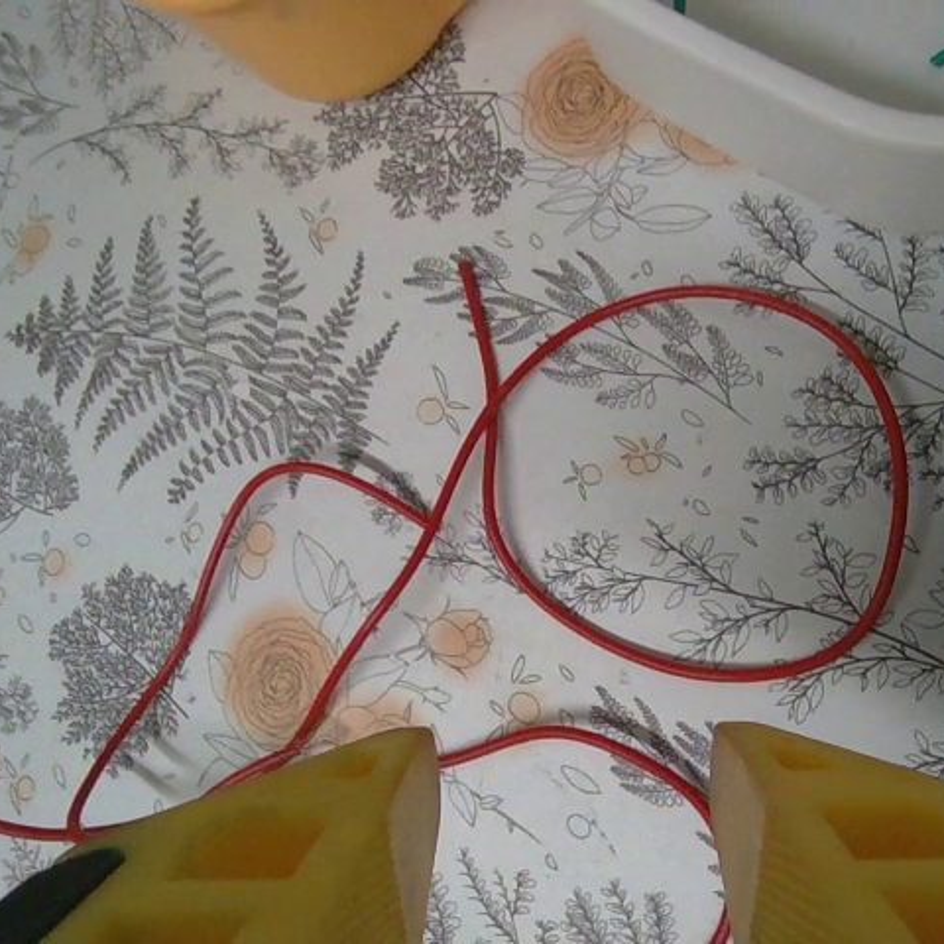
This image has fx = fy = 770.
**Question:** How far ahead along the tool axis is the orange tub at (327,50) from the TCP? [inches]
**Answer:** 7.0 in

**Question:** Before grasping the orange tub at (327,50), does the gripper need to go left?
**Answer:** Yes

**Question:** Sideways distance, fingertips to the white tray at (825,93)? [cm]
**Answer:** Right by 4.6 cm

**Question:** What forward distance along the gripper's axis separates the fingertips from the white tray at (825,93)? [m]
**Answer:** 0.084 m

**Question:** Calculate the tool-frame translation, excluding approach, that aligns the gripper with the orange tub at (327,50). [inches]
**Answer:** Left by 2.7 in, up by 3.5 in

